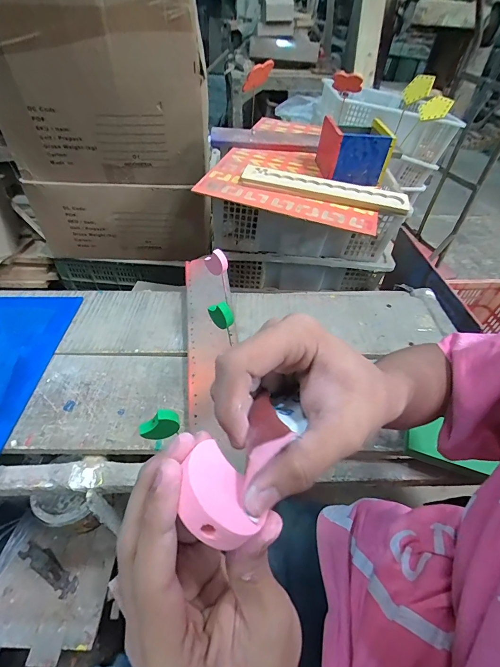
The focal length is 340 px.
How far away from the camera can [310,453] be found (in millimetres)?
146

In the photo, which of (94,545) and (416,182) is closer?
(94,545)

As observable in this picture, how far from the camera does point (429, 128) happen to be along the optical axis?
4.048ft

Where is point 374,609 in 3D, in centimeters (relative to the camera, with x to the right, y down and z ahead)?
(12.6, 27.9, 34.4)

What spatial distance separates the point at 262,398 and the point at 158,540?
0.085 m

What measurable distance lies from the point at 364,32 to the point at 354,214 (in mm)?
1767

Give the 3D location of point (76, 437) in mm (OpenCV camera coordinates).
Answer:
(-252, 151, 494)

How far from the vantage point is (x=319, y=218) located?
0.721 meters

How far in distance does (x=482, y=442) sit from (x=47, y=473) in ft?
1.763

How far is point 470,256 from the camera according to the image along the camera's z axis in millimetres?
2125

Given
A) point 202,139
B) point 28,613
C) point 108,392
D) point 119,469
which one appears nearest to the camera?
point 119,469

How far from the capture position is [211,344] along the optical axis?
59.6 cm

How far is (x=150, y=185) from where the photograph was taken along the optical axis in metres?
1.133

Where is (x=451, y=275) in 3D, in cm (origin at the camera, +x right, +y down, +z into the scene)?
(109.4, -31.7, 184.9)

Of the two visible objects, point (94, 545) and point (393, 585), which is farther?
point (94, 545)

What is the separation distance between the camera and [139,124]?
1.003 meters

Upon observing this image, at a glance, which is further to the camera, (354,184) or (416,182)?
(416,182)

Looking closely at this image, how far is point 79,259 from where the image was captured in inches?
52.70

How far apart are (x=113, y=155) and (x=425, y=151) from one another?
3.935ft

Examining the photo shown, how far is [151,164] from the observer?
1097mm

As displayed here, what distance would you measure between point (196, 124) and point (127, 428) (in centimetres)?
92.3

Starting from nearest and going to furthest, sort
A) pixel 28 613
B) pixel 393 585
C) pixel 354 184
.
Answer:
1. pixel 393 585
2. pixel 28 613
3. pixel 354 184

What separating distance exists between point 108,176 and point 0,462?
938 mm
